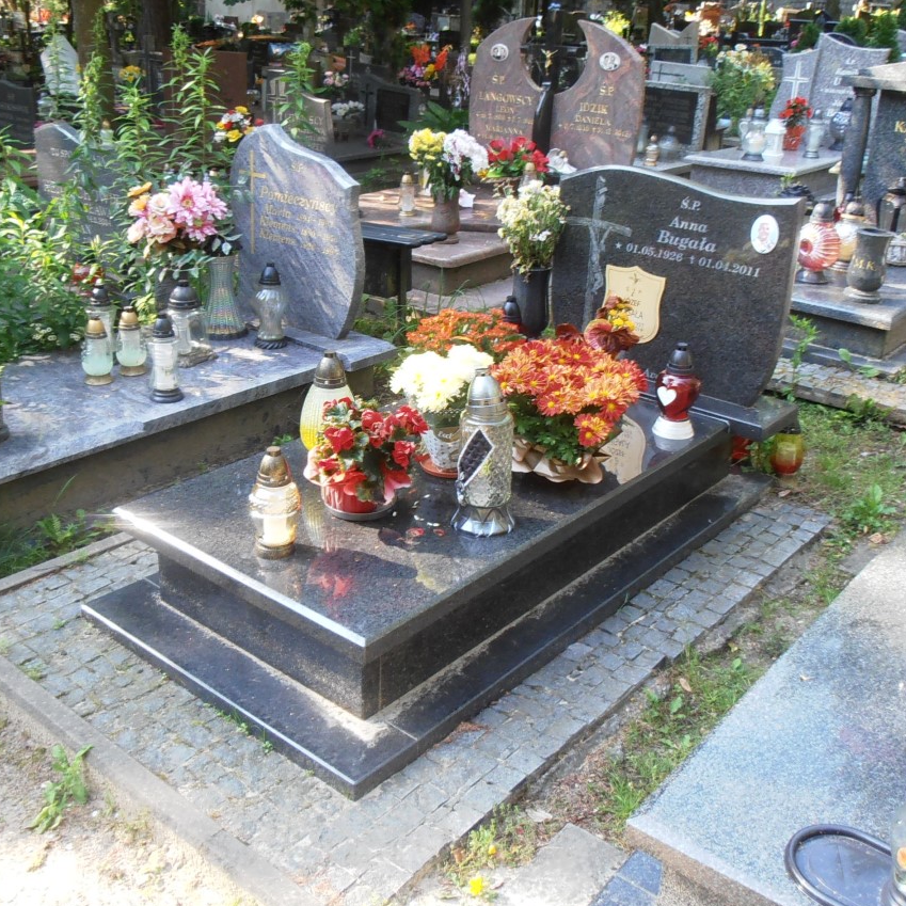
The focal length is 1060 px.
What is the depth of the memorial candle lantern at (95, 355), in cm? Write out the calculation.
Endpoints: (97, 318), (97, 385)
Actual span ≈ 23.0 cm
Apparent span = 385 - 318 = 67 px
Distance from the camera = focal length · actual span / apparent span = 1060 · 23.0 / 67 = 363.9 cm
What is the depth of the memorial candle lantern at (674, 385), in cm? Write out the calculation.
Endpoints: (682, 341), (674, 441)
Actual span ≈ 29.0 cm
Apparent span = √((682 - 674)² + (441 - 341)²) = 100 px
Distance from the camera = focal length · actual span / apparent span = 1060 · 29.0 / 100 = 307.4 cm
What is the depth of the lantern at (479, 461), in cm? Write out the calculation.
Endpoints: (483, 368), (482, 536)
Actual span ≈ 39.1 cm
Apparent span = √((483 - 482)² + (536 - 368)²) = 168 px
Distance from the camera = focal length · actual span / apparent span = 1060 · 39.1 / 168 = 246.7 cm
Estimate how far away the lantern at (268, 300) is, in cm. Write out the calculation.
Endpoints: (271, 262), (270, 348)
Actual span ≈ 34.2 cm
Apparent span = √((271 - 270)² + (348 - 262)²) = 86 px
Distance from the camera = focal length · actual span / apparent span = 1060 · 34.2 / 86 = 421.5 cm
